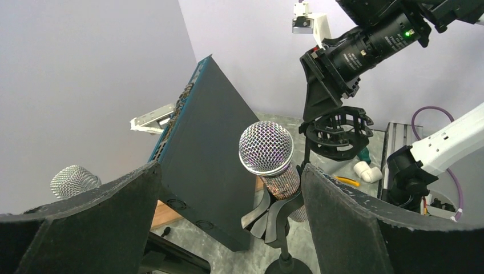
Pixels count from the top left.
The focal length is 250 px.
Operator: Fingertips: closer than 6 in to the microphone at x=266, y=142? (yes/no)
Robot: yes
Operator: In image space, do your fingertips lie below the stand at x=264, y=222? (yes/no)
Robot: No.
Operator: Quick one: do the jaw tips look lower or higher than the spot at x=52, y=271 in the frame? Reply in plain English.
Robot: In the frame, the jaw tips appear higher than the spot at x=52, y=271.
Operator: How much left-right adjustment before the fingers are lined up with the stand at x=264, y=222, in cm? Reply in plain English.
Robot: To be in line with the stand at x=264, y=222, the fingertips should slide 3 cm right.
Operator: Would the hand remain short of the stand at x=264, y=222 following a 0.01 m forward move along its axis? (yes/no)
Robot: yes
